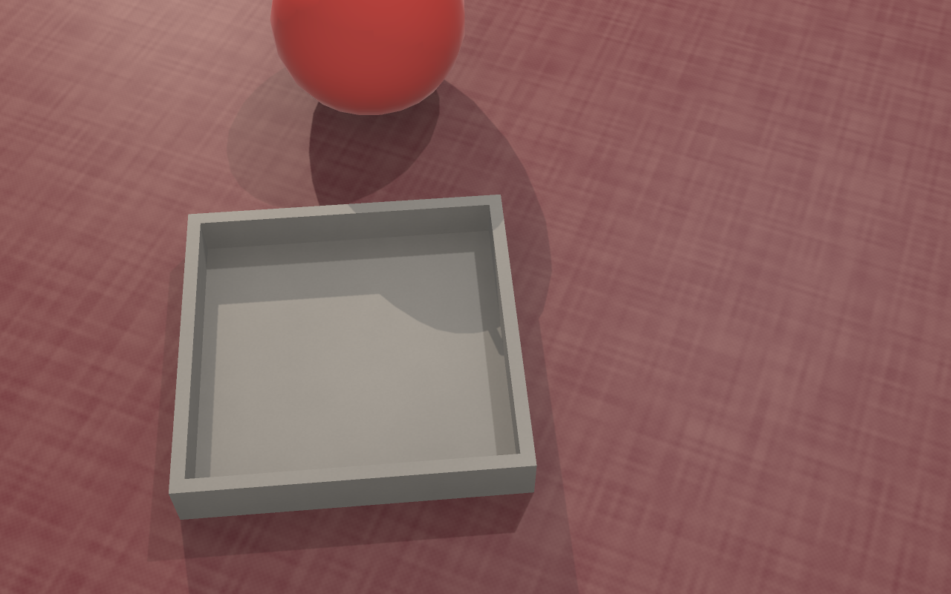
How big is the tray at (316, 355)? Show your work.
True size ~ 10.2 cm
Edge pixels: (177, 367), (520, 340)
Apparent size = sqrt((520 - 177)**2 + (367 - 340)**2) = 344 px
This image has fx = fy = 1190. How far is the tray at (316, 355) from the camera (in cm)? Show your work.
Distance from the camera = focal length * true size / apparent size = 1190 * 10.2 / 344 = 35.3 cm
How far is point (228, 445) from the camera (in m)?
0.352
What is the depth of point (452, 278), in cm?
38.9
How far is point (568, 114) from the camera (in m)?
0.437
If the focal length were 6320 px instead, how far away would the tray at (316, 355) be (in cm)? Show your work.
Distance from the camera = focal length * true size / apparent size = 6320 * 10.2 / 344 = 187.4 cm
